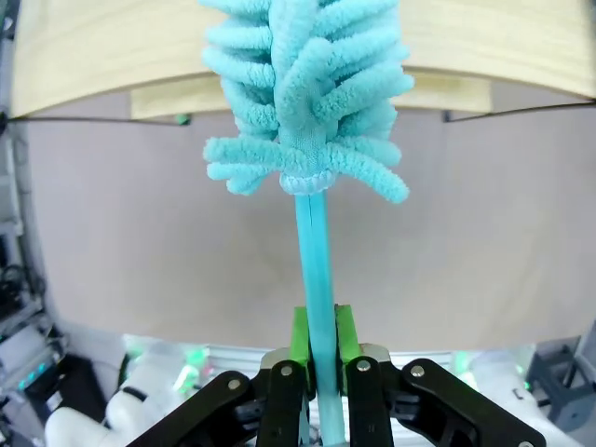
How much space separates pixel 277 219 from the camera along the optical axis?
523 millimetres

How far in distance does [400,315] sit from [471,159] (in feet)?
0.917

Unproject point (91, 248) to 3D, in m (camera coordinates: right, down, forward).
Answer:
(-0.411, 0.037, 0.576)

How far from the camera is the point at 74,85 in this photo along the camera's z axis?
0.159 m

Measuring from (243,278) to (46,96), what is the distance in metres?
0.433

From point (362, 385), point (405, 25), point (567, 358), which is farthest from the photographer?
point (567, 358)

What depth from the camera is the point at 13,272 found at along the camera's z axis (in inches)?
58.25

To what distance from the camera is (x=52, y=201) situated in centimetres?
55.9

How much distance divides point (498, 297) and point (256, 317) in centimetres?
43.1

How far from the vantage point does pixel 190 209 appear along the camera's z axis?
534 mm

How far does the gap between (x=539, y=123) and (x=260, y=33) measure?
21.30 inches

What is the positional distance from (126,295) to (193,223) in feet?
0.735

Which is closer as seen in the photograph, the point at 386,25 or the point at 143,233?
the point at 386,25

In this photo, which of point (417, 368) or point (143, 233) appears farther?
point (143, 233)

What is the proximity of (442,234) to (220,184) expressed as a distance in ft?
1.179

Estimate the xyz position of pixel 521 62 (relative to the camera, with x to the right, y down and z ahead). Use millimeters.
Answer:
(113, -86, 133)

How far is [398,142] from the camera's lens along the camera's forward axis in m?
0.475

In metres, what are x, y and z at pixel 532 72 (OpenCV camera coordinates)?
(0.120, -0.082, 0.133)

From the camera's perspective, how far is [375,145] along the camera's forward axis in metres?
0.110

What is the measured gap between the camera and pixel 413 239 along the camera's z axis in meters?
0.510

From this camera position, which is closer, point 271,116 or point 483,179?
point 271,116

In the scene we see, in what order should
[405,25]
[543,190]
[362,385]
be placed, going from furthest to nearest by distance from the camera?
[543,190] > [405,25] > [362,385]

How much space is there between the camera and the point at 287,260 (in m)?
0.539
